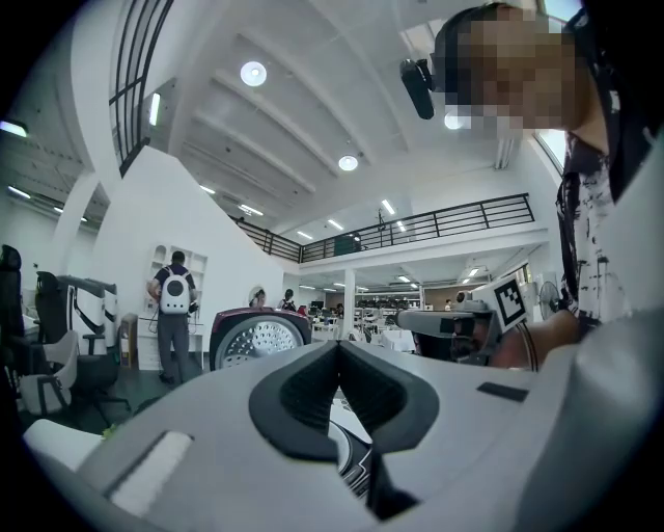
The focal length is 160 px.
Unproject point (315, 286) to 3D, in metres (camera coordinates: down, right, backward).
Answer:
(1.156, -0.904, -7.890)

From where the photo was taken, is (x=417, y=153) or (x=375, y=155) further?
(x=375, y=155)

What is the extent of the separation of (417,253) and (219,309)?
460.5 cm

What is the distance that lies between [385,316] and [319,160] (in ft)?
19.252

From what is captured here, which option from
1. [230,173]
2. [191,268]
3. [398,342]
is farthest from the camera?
[230,173]

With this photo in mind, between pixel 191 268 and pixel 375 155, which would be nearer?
pixel 191 268

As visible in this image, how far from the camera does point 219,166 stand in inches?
190.66

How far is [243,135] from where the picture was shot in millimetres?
3983

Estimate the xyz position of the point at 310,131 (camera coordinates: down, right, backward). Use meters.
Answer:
(-4.299, -0.745, -4.177)

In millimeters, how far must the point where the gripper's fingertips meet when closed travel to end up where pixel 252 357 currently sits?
356

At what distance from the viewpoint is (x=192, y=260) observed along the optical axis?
2242 millimetres

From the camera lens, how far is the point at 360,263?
458.2 centimetres

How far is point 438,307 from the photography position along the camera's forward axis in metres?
6.834

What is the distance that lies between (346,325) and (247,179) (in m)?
6.756

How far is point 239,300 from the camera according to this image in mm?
2968

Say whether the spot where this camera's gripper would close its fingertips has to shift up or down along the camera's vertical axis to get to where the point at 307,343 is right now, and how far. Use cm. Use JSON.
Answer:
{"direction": "down", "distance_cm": 18.1}

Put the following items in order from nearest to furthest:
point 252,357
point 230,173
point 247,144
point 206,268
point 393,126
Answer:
1. point 252,357
2. point 206,268
3. point 393,126
4. point 247,144
5. point 230,173

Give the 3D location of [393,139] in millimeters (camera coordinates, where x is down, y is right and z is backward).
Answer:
(-4046, 1959, -4145)

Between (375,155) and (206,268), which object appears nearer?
(206,268)

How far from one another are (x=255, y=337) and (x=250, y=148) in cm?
634.0

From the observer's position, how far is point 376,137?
13.684 ft

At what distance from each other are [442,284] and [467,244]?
4.380 m

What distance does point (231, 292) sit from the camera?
285.1cm

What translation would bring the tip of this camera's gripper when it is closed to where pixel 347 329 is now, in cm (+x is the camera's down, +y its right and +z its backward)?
(192.2, 39.0, -433.2)

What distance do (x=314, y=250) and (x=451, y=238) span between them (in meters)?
4.762

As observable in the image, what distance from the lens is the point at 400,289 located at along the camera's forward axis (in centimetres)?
729.6

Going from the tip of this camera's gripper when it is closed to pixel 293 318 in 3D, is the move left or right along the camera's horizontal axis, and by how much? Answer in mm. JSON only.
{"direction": "left", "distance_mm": 120}
